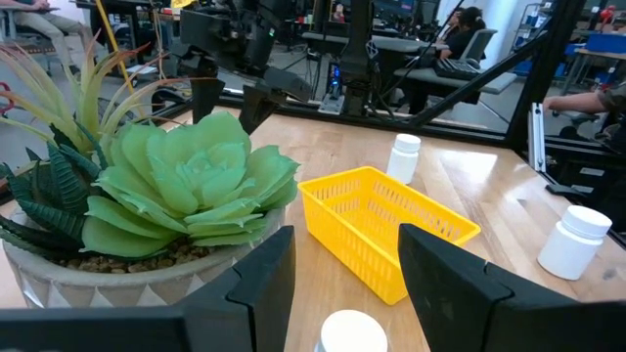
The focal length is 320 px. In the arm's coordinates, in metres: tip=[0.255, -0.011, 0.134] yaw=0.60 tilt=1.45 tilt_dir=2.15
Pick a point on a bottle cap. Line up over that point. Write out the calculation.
Bottle cap: at (349, 330)
Where the gripper would land: below the picture
Gap right in the picture ≈ 0.016 m
Gap up in the picture ≈ 0.017 m
Picture right, in the arm's axes = (cos(yaw), sin(yaw)) = (cos(0.60), sin(0.60)) = (0.825, 0.565)
Picture up, in the arm's axes = (-sin(yaw), cos(yaw)) = (-0.565, 0.825)
Move = gap right × picture right + gap up × picture up = 0.016 × (0.825, 0.565) + 0.017 × (-0.565, 0.825) = (0.004, 0.023) m
Goal = tip + move = (0.255, -0.011) + (0.004, 0.023) = (0.259, 0.012) m
Length of the move = √(0.004² + 0.023²) = 0.023 m
Already lined up (within 0.02 m)? 0.023 ≥ 0.02, so no
